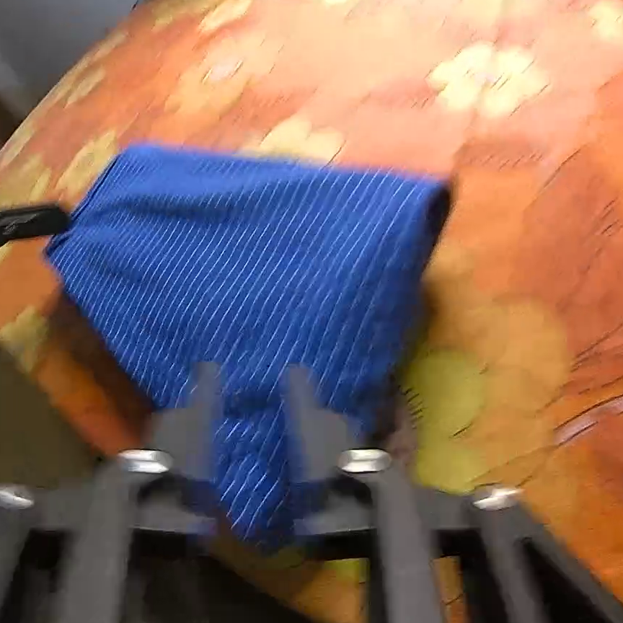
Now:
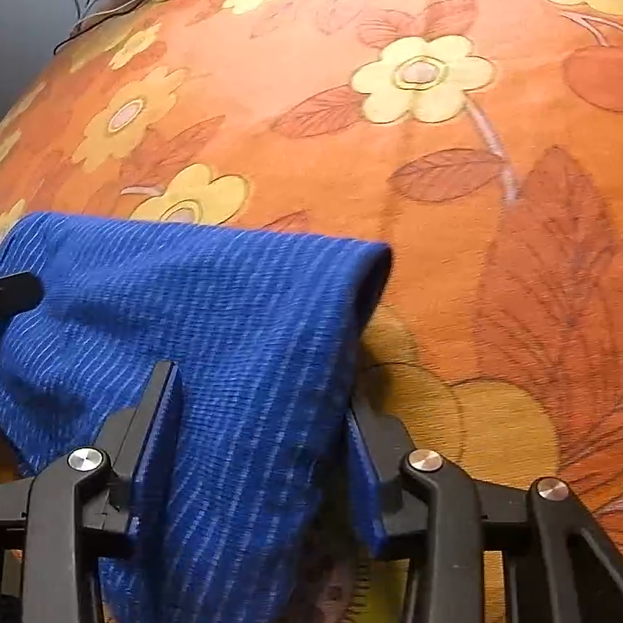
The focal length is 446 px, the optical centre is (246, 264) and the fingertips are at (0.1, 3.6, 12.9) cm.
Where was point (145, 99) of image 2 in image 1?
[241, 60]
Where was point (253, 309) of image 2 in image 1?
[335, 227]
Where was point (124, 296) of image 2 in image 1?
[219, 211]
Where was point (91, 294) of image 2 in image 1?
[189, 207]
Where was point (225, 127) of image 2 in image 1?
[318, 95]
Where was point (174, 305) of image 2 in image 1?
[265, 220]
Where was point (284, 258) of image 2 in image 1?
[365, 190]
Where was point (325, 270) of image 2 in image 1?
[400, 201]
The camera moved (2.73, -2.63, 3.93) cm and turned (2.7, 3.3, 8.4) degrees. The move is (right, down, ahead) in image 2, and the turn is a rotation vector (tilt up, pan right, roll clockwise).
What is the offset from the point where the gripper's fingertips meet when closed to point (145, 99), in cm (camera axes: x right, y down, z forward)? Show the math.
Match in image 1: (241, 60)
Lens distortion: too large to triangulate
Estimated depth: about 30.2 cm
Right of the camera: about -7.3 cm
Down from the camera: about -12.0 cm
Offset = (right, down, depth) - fingertips = (-7.3, -12.0, 30.2) - (0.1, 3.6, 12.9) = (-7.4, -15.6, 17.3) cm
Would closing now pinch that exact spot? no
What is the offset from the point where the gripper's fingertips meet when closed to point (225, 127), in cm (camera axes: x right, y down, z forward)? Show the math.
Match in image 1: (318, 95)
Lens distortion: too large to triangulate
Estimated depth: about 22.8 cm
Right of the camera: about -1.1 cm
Down from the camera: about -7.2 cm
Offset = (right, down, depth) - fingertips = (-1.1, -7.2, 22.8) - (0.1, 3.6, 12.9) = (-1.2, -10.8, 9.9) cm
Would closing now pinch that exact spot? no
